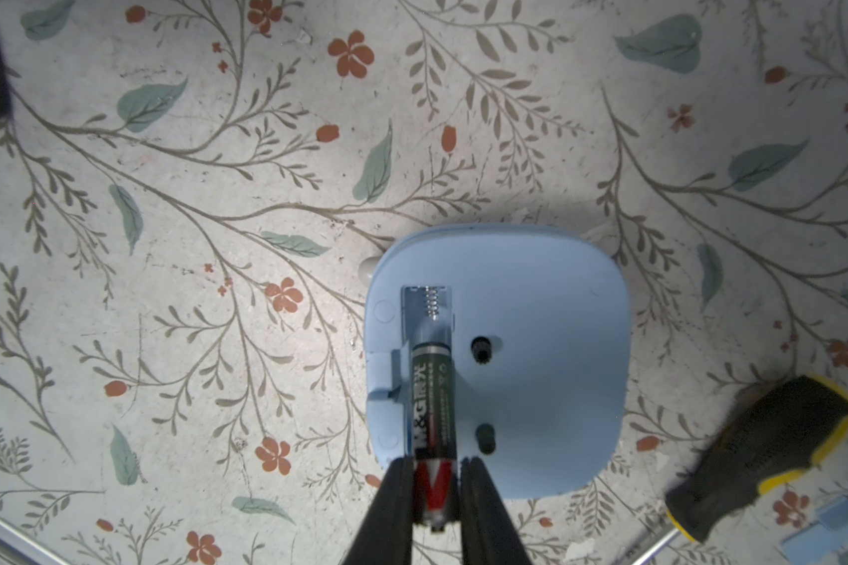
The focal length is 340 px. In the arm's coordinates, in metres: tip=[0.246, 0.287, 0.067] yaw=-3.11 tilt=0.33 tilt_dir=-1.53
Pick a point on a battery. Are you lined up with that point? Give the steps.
Battery: at (431, 406)
Where the gripper would land: (442, 475)
Offset right in the image ≈ -0.004 m
Offset up in the image ≈ 0.015 m
Image right, in the arm's axes = (cos(yaw), sin(yaw)) = (cos(-3.11), sin(-3.11)) = (-1.000, -0.032)
Image up, in the arm's axes = (-sin(yaw), cos(yaw)) = (0.032, -1.000)
Move = offset right × image right + offset up × image up = -0.004 × (-1.000, -0.032) + 0.015 × (0.032, -1.000) = (0.004, -0.015) m
New position = tip + move = (0.246, 0.287) + (0.004, -0.015) = (0.250, 0.272) m
Distance to move = √(0.004² + (-0.015)²) = 0.016 m
Lined up (within 0.02 m)? 0.016 < 0.02, so yes
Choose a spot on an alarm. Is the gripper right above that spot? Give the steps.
Alarm: at (546, 353)
Where the gripper would land: (442, 475)
Offset right in the image ≈ 0.033 m
Offset up in the image ≈ 0.028 m
Image right, in the arm's axes = (cos(yaw), sin(yaw)) = (cos(-3.11), sin(-3.11)) = (-1.000, -0.032)
Image up, in the arm's axes = (-sin(yaw), cos(yaw)) = (0.032, -1.000)
Move = offset right × image right + offset up × image up = 0.033 × (-1.000, -0.032) + 0.028 × (0.032, -1.000) = (-0.032, -0.029) m
New position = tip + move = (0.246, 0.287) + (-0.032, -0.029) = (0.214, 0.258) m
Distance to move = √((-0.032)² + (-0.029)²) = 0.043 m
Lined up (within 0.02 m)? 0.043 ≥ 0.02, so no
